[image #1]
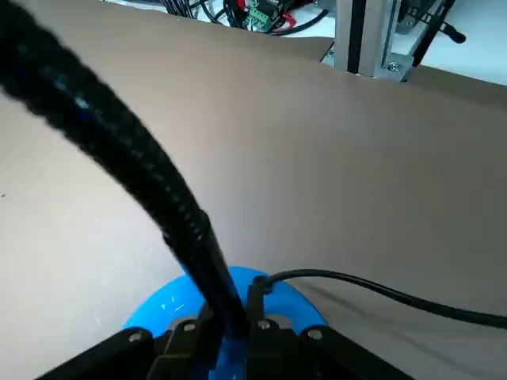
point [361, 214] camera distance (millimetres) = 207
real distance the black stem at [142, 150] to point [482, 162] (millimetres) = 238
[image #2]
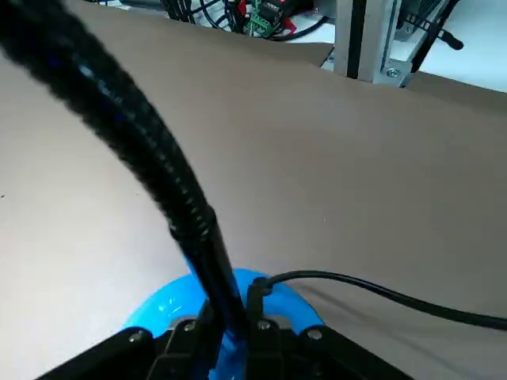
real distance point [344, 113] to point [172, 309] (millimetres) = 202
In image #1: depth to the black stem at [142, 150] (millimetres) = 54
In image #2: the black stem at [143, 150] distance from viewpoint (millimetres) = 55
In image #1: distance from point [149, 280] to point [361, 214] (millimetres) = 152
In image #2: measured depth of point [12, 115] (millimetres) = 346
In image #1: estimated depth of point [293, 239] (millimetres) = 207
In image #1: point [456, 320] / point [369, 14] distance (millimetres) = 216
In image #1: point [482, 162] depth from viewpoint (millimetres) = 212
